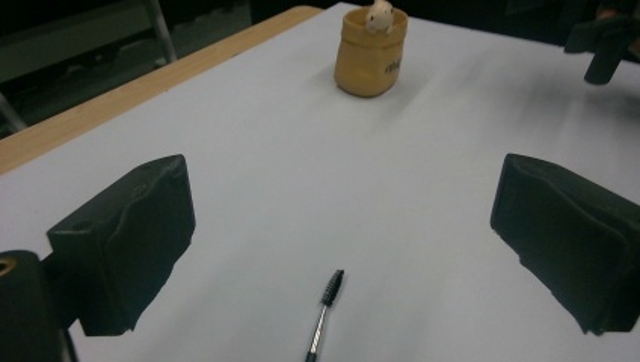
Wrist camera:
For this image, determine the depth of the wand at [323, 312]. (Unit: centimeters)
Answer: Roughly 20.7 cm.
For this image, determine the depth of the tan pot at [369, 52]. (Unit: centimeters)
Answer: Roughly 35.4 cm.
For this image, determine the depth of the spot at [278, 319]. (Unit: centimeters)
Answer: Roughly 20.7 cm.
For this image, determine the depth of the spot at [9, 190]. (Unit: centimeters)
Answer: Roughly 28.7 cm.
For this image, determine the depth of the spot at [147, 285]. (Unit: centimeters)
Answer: Roughly 6.8 cm.
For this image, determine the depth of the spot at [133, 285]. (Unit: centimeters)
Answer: Roughly 6.4 cm.
